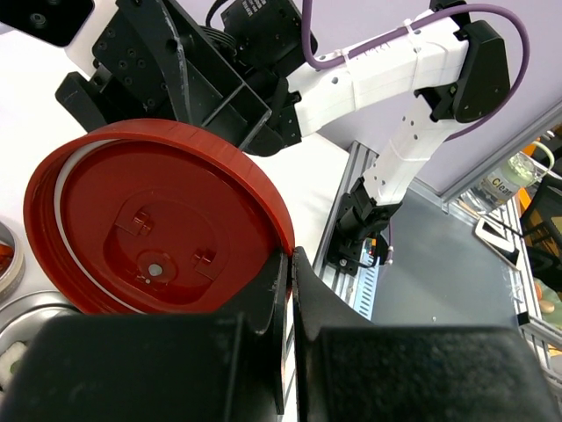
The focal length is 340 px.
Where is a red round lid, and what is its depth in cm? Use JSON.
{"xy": [158, 225], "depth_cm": 15.1}
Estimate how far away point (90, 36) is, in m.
0.215
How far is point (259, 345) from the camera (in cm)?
4.4
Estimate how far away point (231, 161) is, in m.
0.127
